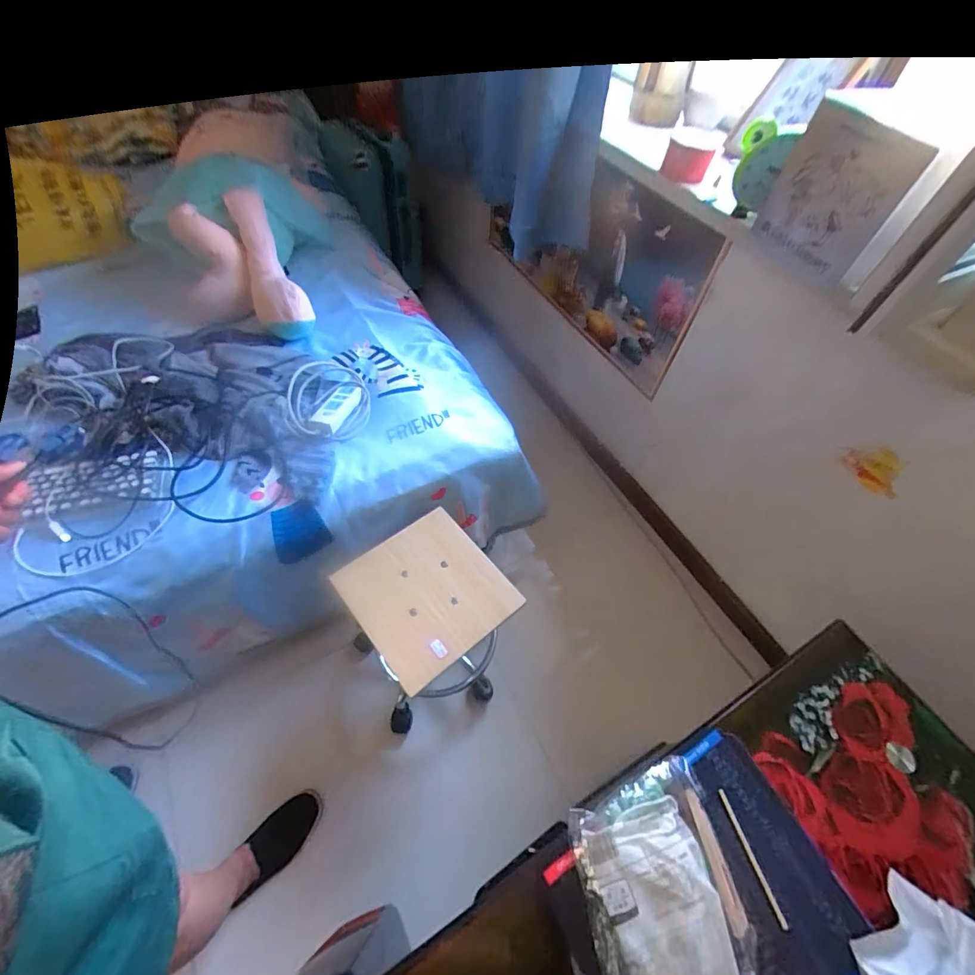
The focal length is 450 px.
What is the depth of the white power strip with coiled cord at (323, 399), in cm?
101.8
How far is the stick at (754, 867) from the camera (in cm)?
44.5
